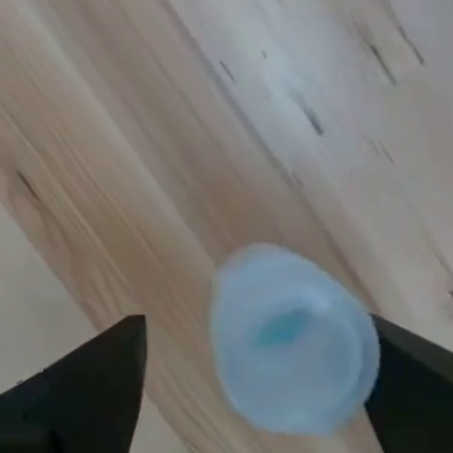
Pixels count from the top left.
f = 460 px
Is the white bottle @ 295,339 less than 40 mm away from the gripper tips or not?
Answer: yes
